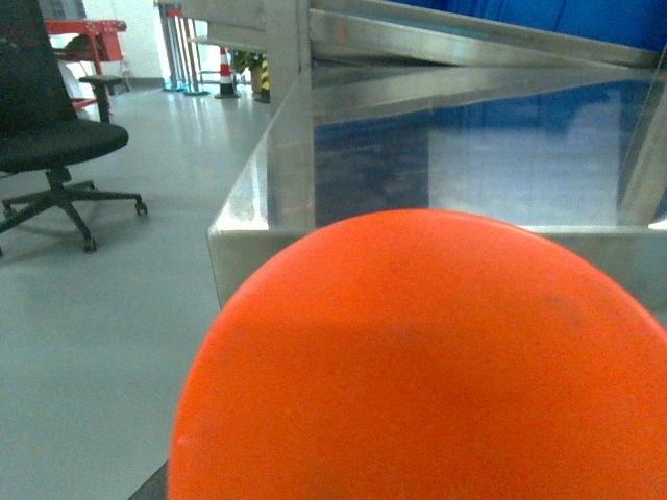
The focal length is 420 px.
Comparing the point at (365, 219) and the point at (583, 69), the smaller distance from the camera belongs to the point at (365, 219).
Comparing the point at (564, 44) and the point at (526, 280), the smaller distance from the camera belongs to the point at (526, 280).
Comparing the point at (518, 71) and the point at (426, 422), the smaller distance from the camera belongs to the point at (426, 422).
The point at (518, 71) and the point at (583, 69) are 113 mm apart.
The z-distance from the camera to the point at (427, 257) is 69 mm.
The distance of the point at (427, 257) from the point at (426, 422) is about 26 mm.
